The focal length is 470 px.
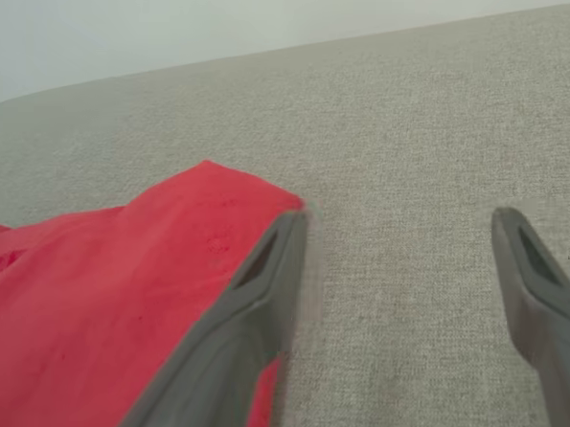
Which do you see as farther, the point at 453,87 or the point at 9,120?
the point at 9,120

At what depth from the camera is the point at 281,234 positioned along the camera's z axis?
0.10m

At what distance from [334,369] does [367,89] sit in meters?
0.20

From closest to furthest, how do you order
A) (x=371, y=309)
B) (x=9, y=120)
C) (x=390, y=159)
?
(x=371, y=309), (x=390, y=159), (x=9, y=120)

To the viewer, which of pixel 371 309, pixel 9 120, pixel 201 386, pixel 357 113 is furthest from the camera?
pixel 9 120

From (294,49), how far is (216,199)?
25.9 cm

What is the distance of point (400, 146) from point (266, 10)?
47.9 cm

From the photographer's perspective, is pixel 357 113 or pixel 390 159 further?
pixel 357 113

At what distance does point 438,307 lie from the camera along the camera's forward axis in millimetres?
162

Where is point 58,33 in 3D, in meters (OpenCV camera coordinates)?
(-0.328, -0.271, 0.797)

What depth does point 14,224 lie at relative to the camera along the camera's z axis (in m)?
0.32

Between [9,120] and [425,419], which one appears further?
[9,120]

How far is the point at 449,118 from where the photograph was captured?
24.3 cm

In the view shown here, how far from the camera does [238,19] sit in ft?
2.20

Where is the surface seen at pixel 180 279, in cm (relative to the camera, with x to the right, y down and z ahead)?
(-3.9, 2.5, 19.8)

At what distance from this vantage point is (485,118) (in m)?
0.23

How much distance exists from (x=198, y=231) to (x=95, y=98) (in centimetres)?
31.3

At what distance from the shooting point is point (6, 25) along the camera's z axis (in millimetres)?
823

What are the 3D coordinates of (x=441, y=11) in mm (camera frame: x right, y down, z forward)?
(189, -255, 552)

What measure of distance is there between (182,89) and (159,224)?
8.78 inches

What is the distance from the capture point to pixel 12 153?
41.7 cm

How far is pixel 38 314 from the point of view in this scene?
0.21 m

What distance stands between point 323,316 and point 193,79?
30.3cm
